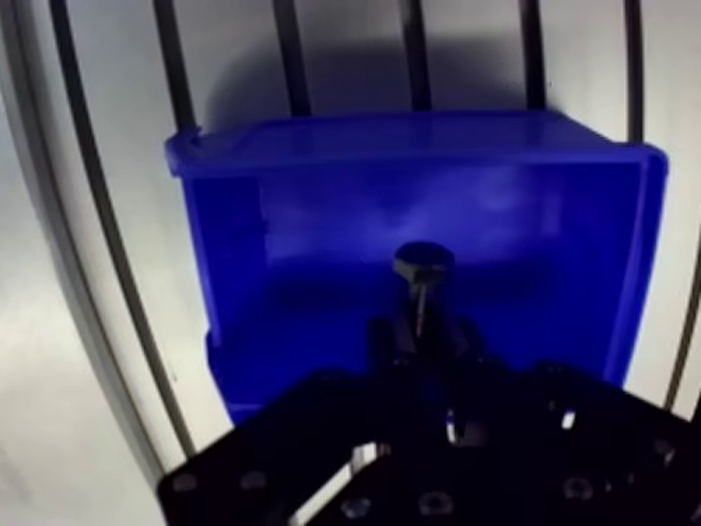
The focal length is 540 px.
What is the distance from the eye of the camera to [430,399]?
118 mm

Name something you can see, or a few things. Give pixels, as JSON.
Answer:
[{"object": "blue bin", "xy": [291, 182]}]

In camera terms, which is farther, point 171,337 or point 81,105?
point 171,337

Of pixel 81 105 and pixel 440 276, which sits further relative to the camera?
pixel 81 105

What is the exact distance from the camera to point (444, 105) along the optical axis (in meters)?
0.21

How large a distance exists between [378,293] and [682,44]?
188 millimetres

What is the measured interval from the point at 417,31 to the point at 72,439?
297mm

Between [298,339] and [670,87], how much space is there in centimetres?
20.6

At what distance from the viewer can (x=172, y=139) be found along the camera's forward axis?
18.5 cm

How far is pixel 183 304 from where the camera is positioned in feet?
0.84

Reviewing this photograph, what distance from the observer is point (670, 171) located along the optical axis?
224 millimetres

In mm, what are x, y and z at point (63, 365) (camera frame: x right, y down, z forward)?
(-157, 56, 260)

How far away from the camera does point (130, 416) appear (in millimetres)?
285

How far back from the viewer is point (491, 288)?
0.805ft

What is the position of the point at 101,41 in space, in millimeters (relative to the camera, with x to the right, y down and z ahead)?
(-106, -97, 200)

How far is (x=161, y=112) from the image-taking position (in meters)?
0.21

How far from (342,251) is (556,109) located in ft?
0.38

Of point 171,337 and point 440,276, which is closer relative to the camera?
point 440,276
